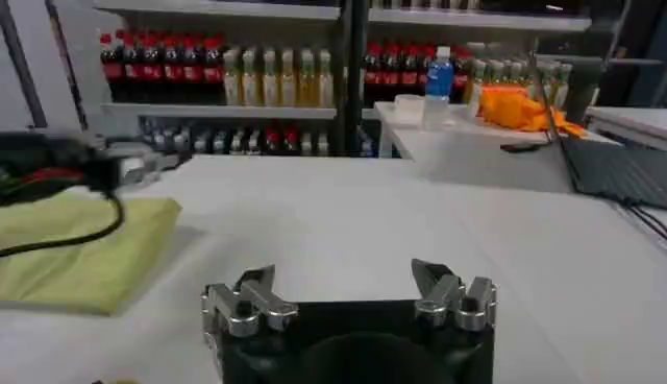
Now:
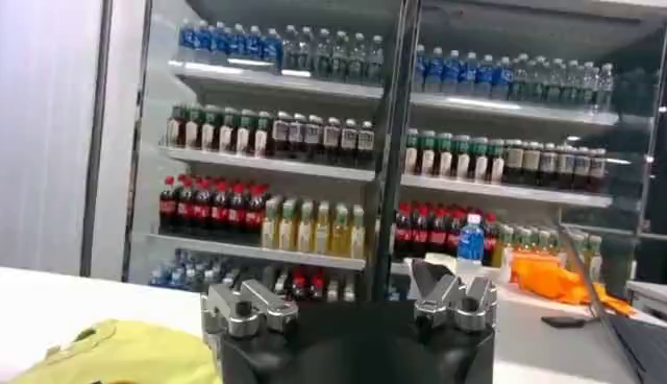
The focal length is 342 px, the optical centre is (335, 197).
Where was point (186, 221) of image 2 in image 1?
[139, 85]
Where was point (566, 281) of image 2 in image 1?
[529, 110]
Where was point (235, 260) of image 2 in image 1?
[203, 122]
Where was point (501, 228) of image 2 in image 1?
[474, 63]
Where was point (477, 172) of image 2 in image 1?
[452, 1]
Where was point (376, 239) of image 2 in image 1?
[345, 85]
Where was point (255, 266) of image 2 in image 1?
[225, 125]
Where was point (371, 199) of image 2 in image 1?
[337, 41]
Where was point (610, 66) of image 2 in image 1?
out of view
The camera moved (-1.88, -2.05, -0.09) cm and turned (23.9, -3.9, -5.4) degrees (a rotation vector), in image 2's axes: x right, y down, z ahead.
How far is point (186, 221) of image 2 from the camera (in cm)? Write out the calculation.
Match in image 1: (139, 85)
Lens distortion: small
With the camera's turn undone = (139, 85) rotated by (-23.9, 3.9, 5.4) degrees = (182, 217)
Disparity in x = 182 - 186 = -4 px, too small to triangulate
Estimated depth ≈ 138.5 cm
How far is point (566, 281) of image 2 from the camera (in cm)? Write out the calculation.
Match in image 1: (529, 110)
Lens distortion: small
With the camera's turn undone = (529, 110) rotated by (-23.9, 3.9, 5.4) degrees = (561, 275)
Disparity in y = 275 - 281 = -6 px, too small to triangulate
Estimated depth ≈ 93.3 cm
